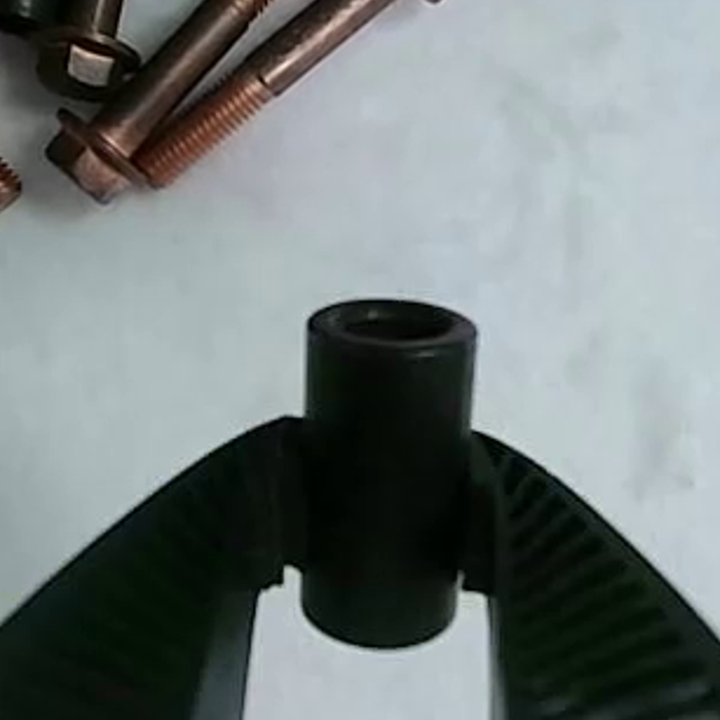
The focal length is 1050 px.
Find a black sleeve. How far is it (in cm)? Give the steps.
Position in the image: (388, 449)
Opposite edges: (380, 649), (396, 302)
Apparent size = sqrt((396 - 380)^2 + (649 - 302)^2) = 347 px
Real size: about 4.4 cm
Distance from the camera = focal length * real size / apparent size = 1050 * 4.4 / 347 = 13.3 cm
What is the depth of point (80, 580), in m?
0.104
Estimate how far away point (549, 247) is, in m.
0.214
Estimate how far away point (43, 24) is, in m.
0.196
